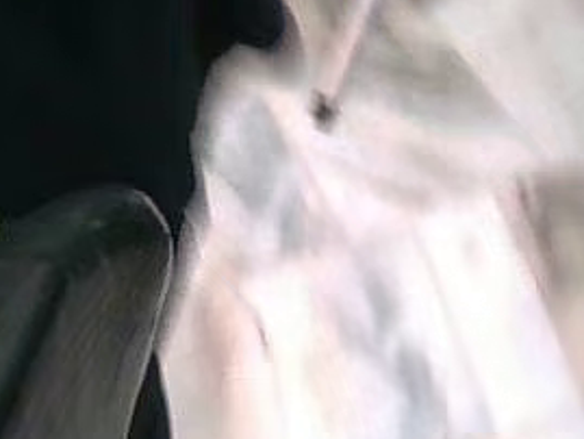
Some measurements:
measured depth of the point at (535, 292) = 1046 millimetres
measured depth of the point at (359, 246) = 1058 millimetres
measured depth of the point at (331, 290) = 1011 millimetres
measured depth of the point at (456, 298) = 1026 millimetres
measured depth of the point at (326, 138) = 1167 millimetres
measured depth of the point at (409, 420) = 919 millimetres
viewer distance to the point at (528, 183) = 1163 millimetres
the point at (409, 420) / the point at (535, 292) distance = 245 millimetres
